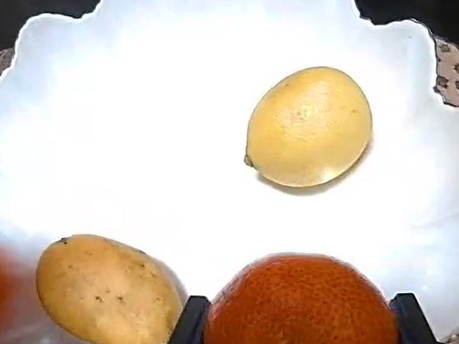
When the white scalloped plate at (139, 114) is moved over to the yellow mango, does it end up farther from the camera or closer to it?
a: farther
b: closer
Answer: b
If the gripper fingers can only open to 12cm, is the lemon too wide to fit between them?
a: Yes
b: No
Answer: b
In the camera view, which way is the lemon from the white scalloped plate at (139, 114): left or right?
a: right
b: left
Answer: a
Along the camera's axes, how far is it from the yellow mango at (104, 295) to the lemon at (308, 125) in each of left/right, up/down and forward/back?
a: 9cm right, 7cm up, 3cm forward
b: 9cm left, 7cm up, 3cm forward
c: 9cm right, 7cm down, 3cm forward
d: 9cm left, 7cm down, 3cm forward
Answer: a
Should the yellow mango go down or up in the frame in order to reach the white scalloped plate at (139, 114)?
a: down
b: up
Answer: b
